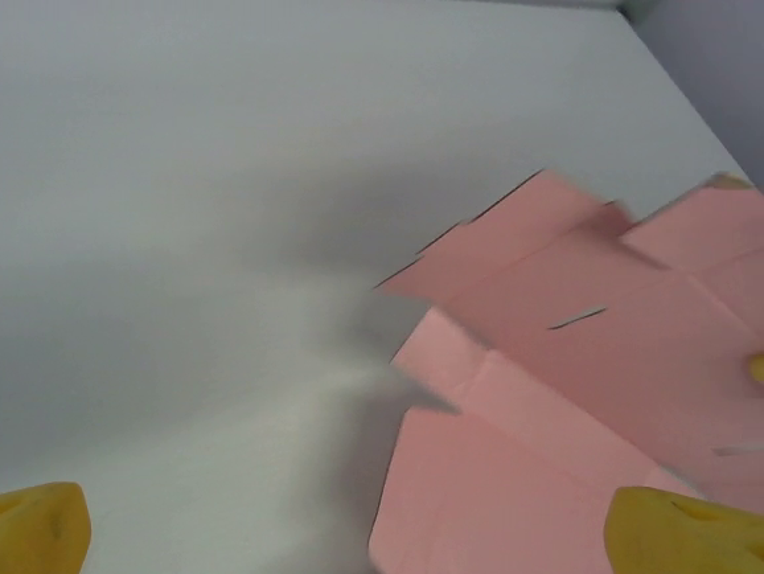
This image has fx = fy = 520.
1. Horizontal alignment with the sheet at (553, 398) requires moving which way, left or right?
right
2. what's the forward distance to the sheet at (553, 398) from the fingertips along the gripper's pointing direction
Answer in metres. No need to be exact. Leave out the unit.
0.19
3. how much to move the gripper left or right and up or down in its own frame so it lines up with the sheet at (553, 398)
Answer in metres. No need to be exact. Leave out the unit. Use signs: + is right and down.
(0.13, 0.11)
